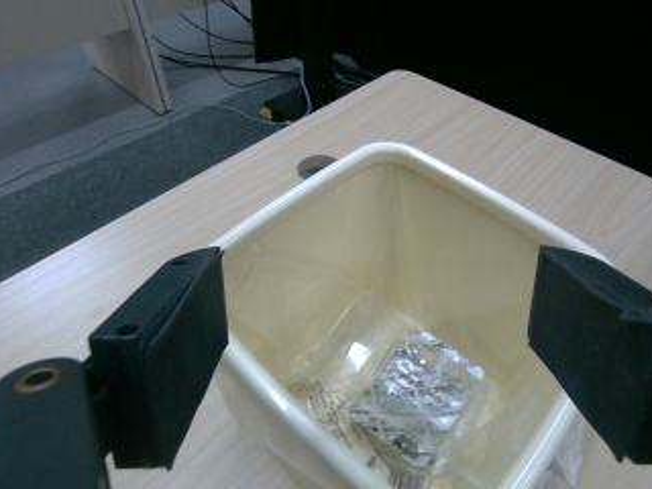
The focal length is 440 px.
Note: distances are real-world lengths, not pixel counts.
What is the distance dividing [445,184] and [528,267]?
64mm

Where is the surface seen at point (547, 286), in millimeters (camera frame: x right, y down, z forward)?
(46, 9, 90)

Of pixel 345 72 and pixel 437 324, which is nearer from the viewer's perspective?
pixel 437 324

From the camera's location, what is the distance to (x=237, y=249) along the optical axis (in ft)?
0.680

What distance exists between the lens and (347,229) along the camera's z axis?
10.81 inches

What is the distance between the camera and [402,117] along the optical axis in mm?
543

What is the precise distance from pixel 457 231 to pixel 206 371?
0.201 m

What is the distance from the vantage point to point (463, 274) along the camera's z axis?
274mm

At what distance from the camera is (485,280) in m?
0.262

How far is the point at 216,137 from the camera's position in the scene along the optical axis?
157.5 centimetres

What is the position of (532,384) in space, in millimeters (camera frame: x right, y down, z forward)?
(125, 85, 261)

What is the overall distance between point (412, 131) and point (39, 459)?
1.697 feet

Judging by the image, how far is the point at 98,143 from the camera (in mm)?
1552

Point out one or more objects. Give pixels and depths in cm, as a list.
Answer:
- crumpled silvery wrapper (418, 392): 29.8 cm
- cream bin (394, 219): 28.9 cm

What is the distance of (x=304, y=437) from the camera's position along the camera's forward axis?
15.2 centimetres

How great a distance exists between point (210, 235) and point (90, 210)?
1.101 meters

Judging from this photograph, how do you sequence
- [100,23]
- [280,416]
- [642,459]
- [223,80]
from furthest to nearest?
1. [223,80]
2. [100,23]
3. [280,416]
4. [642,459]

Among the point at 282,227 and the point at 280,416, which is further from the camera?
the point at 282,227
